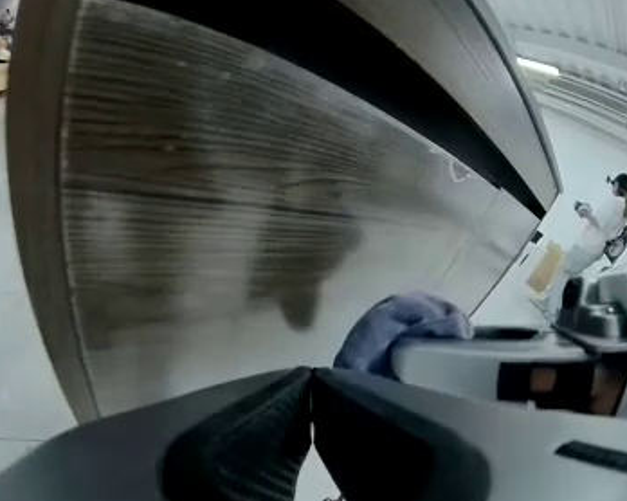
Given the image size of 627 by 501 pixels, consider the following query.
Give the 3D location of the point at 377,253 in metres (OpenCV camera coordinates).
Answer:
(0.049, 0.002, 0.204)

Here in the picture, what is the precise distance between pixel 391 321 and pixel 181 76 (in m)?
0.16

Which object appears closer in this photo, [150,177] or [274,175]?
[150,177]

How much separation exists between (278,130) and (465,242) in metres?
0.28

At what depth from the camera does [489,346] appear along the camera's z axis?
0.398 feet

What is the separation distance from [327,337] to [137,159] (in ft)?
0.71

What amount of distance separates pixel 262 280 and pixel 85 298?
90mm

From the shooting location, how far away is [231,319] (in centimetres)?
16.0

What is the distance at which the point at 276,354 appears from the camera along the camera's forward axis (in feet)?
0.71

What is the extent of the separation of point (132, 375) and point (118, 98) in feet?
0.52

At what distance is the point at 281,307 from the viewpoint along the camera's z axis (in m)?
0.18

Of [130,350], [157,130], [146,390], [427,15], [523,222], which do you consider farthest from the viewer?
[523,222]

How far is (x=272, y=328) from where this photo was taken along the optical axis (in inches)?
7.47

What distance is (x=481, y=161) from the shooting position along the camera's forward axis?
0.708ft

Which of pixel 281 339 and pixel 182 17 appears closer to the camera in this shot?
pixel 182 17

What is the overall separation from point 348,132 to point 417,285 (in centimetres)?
22.3

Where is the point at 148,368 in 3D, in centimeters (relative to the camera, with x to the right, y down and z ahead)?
(-10.2, 7.5, 14.7)

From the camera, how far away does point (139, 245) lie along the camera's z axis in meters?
0.10

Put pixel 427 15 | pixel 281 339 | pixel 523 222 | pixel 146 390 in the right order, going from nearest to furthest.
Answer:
pixel 427 15 < pixel 146 390 < pixel 281 339 < pixel 523 222

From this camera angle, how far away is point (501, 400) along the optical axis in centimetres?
10.8

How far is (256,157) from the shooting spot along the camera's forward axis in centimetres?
10.5

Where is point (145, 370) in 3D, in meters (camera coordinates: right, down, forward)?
(-0.105, 0.076, 0.146)
